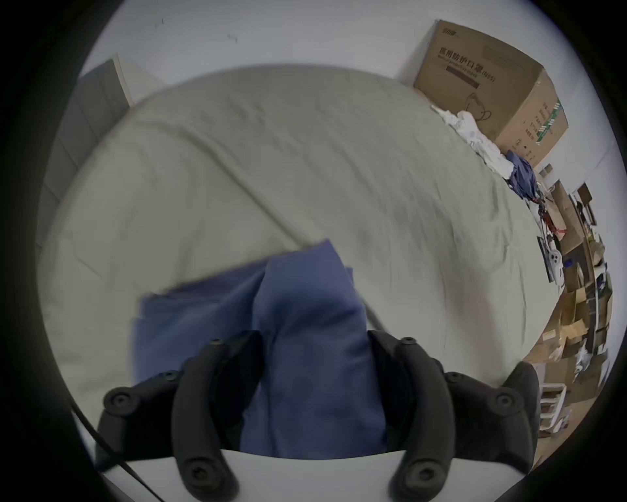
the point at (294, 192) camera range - 212mm
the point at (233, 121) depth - 273mm
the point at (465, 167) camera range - 317mm
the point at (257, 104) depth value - 310mm
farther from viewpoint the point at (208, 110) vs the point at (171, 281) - The point at (208, 110)
